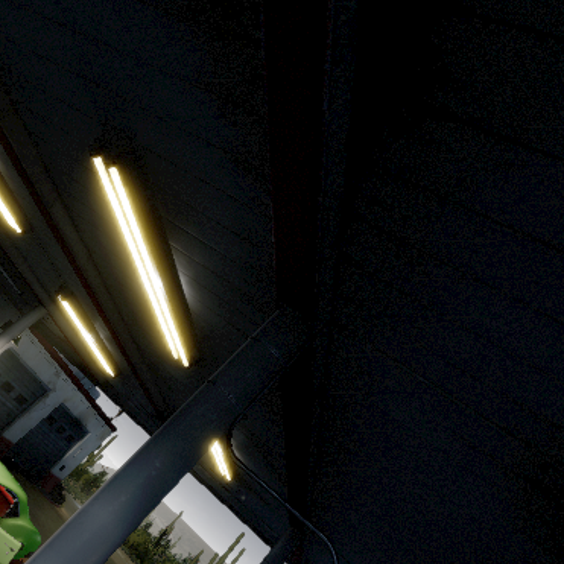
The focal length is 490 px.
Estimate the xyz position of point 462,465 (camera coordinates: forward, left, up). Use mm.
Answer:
(3256, -1213, -1249)

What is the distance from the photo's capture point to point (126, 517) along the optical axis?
2298mm

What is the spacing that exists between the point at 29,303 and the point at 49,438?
9650 mm

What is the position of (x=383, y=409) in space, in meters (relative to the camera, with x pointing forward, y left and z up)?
(3.49, -0.73, -0.93)

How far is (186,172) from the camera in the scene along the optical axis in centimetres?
320

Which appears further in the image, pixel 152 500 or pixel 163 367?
pixel 163 367

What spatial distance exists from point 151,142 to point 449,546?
425cm

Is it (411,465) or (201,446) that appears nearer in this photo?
(201,446)

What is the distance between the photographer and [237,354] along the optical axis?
2.83 m

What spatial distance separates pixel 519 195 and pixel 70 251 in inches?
208

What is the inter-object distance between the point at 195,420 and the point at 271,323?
0.75m

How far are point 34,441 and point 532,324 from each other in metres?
22.5

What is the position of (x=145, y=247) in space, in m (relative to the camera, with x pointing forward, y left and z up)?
(4.10, 1.17, 0.28)

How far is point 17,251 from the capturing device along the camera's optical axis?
9484mm

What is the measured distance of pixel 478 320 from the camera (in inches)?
90.3

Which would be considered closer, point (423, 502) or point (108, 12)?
point (108, 12)

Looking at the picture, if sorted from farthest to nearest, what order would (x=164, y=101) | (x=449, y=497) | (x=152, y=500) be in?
(x=449, y=497) → (x=164, y=101) → (x=152, y=500)

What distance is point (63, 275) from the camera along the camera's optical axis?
8.13m

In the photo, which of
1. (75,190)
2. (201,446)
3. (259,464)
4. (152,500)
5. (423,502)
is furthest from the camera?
(259,464)

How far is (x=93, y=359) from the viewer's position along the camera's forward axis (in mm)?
12734

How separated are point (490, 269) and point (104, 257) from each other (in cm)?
477

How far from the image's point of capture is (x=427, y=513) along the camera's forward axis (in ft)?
13.7

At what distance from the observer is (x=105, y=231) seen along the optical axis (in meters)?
5.10
